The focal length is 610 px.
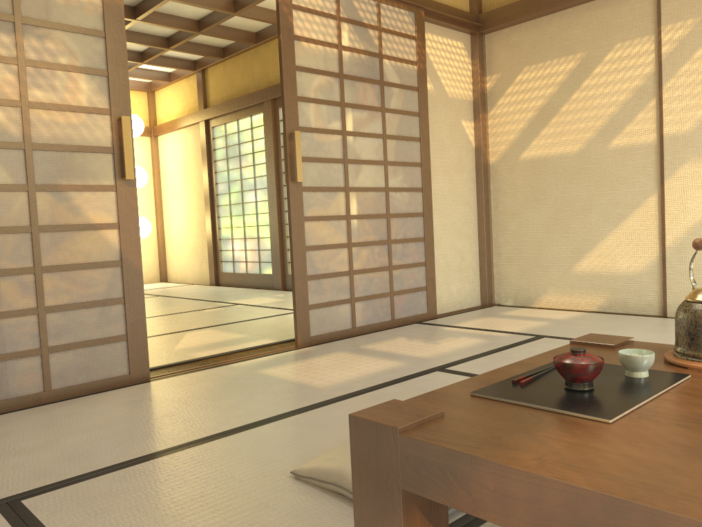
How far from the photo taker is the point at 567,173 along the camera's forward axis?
15.1 feet

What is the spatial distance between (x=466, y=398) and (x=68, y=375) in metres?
2.17

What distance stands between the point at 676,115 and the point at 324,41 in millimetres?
2338

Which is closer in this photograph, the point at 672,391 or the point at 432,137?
the point at 672,391

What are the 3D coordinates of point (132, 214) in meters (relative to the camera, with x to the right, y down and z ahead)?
(-1.06, -0.24, 2.98)

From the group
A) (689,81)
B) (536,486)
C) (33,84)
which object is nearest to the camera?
(536,486)

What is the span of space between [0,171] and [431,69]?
316 centimetres

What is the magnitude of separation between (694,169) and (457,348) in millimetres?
2020

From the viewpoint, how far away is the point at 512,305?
16.6 feet

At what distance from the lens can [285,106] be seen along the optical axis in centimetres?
360

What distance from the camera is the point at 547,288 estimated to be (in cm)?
480

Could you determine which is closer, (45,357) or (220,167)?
(45,357)

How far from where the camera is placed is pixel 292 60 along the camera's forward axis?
3640 millimetres

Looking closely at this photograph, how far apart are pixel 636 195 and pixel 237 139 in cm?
505

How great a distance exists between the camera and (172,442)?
6.91 ft

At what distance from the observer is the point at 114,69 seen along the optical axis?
2.92m

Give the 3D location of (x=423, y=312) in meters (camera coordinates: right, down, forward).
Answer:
(0.53, 0.36, 4.49)

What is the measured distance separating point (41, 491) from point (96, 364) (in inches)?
46.9

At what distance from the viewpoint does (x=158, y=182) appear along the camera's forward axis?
30.7 ft

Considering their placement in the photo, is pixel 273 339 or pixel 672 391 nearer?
pixel 672 391

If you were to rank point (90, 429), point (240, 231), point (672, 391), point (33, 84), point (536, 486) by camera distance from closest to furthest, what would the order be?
point (536, 486) < point (672, 391) < point (90, 429) < point (33, 84) < point (240, 231)

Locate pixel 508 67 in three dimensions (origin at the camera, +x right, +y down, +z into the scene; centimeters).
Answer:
(126, -157, 490)

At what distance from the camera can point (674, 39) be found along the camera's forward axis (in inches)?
157
